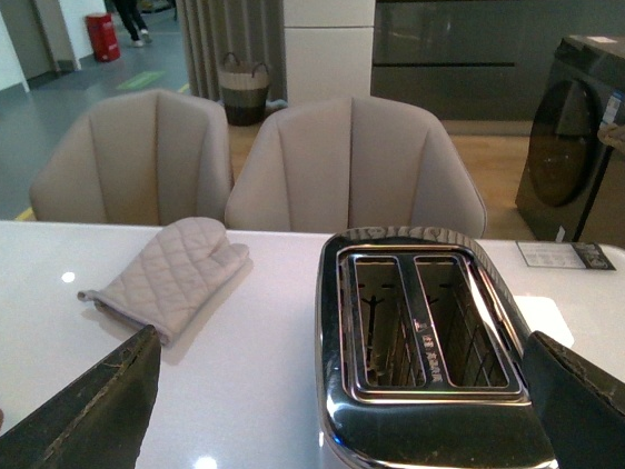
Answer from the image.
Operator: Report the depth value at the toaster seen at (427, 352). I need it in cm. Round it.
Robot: It's roughly 30 centimetres from the lens.
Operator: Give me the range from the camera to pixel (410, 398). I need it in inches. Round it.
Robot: Roughly 10 inches from the viewpoint.
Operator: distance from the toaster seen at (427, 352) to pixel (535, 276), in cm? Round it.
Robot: Around 46 centimetres.
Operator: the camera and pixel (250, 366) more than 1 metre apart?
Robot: no
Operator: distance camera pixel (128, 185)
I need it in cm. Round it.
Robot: Roughly 101 centimetres.
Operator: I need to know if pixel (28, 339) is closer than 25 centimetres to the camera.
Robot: no
